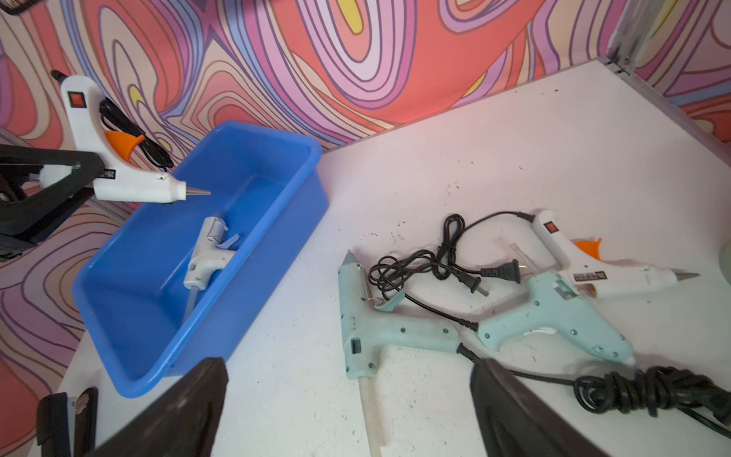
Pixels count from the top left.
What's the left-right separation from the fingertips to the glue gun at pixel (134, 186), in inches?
Left: 8.7 in

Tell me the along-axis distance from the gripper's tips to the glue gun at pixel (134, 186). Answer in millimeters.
Approx. 184 mm

